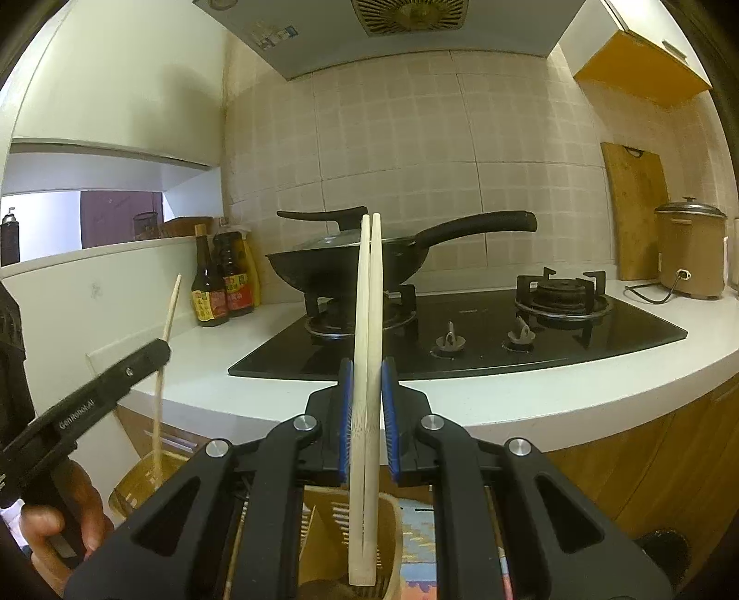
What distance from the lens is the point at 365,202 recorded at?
783mm

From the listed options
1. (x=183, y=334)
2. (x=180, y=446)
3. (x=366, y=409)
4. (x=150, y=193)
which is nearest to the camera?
(x=366, y=409)

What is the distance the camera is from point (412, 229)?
776 mm

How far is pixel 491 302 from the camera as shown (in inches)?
22.75

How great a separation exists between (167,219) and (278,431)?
3.899 ft

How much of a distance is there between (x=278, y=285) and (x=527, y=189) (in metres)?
0.825

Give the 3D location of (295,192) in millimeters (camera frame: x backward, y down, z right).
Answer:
(-813, -336, -226)

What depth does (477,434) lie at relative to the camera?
22.1 cm

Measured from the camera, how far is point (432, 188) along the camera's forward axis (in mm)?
738

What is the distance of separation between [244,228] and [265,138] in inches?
12.36

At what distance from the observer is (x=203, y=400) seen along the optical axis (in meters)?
0.300

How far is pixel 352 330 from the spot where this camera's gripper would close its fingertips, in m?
0.352

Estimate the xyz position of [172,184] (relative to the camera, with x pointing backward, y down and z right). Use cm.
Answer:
(-82.6, -44.5, -75.1)

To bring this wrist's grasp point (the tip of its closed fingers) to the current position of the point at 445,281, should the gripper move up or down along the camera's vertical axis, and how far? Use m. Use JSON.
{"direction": "up", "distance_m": 0.090}

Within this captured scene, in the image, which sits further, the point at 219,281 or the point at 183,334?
the point at 219,281

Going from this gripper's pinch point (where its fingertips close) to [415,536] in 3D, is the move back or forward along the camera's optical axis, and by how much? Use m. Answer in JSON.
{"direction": "forward", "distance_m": 0.076}

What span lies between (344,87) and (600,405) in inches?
38.20

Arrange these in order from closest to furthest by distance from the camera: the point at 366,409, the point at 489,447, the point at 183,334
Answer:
the point at 489,447, the point at 366,409, the point at 183,334

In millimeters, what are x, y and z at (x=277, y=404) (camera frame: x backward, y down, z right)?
(-290, 116, -101)

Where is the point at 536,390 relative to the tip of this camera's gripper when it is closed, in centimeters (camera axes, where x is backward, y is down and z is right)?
(-11.8, 5.7, 17.5)

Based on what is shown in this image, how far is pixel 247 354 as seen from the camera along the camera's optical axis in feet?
1.490

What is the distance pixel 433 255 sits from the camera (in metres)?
0.782

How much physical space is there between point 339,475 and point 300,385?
287mm

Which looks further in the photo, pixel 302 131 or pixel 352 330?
pixel 302 131

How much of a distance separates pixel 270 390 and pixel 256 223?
692 mm

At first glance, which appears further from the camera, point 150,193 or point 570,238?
point 150,193

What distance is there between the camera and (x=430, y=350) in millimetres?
379
